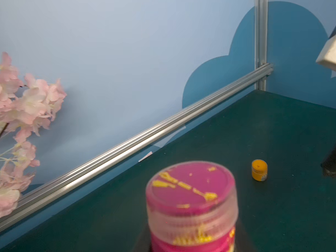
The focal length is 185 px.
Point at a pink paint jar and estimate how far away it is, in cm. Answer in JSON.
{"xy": [191, 235], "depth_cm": 6.2}
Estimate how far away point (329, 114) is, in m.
0.578
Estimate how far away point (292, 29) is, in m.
0.630
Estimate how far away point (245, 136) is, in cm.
55.2
